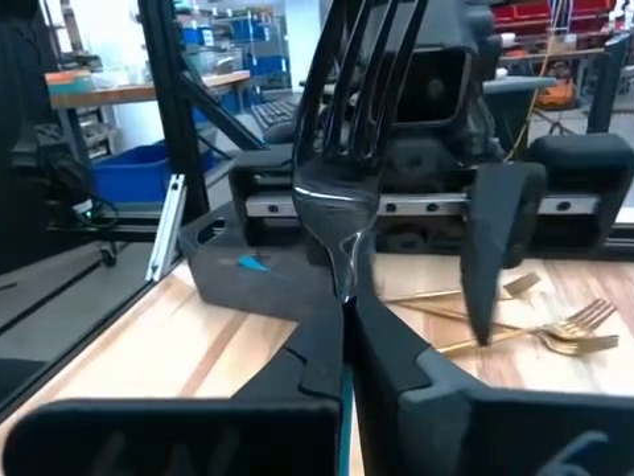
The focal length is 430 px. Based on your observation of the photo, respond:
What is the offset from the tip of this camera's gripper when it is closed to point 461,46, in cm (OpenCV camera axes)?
(5.4, -9.8, 7.1)

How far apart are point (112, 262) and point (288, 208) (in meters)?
2.510

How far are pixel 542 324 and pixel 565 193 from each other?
242mm

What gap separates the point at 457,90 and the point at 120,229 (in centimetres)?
59.4

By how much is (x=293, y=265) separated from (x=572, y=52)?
186.18 inches

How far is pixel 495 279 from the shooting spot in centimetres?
16.2

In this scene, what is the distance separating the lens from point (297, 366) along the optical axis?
0.068 meters

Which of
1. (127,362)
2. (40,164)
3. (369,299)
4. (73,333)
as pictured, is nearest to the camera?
(369,299)

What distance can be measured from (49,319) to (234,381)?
1957 millimetres

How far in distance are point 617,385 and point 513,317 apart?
100 mm

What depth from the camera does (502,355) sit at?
369 millimetres

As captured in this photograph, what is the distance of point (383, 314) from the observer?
0.302 ft

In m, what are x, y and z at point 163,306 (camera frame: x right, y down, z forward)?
(-0.173, 0.076, 0.472)

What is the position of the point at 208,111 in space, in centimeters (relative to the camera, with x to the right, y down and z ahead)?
(-14.0, -16.1, 54.1)

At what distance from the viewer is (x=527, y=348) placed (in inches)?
14.73

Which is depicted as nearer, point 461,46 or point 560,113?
point 461,46

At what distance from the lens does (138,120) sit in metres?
3.672

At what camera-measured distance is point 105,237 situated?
668mm

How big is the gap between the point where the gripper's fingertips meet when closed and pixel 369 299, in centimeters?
1.1

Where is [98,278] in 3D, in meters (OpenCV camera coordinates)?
(-1.190, 0.219, 2.264)

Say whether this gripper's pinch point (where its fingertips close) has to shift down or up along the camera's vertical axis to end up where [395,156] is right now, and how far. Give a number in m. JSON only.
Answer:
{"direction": "up", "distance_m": 0.058}

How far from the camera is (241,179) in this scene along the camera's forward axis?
8.59 inches

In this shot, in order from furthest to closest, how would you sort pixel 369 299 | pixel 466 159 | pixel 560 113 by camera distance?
pixel 560 113, pixel 466 159, pixel 369 299

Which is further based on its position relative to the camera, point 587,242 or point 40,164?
point 40,164

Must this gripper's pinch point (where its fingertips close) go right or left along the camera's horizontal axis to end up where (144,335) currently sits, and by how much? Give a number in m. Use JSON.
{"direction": "left", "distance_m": 0.180}

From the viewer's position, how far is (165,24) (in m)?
0.498

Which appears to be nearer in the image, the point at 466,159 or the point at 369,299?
the point at 369,299
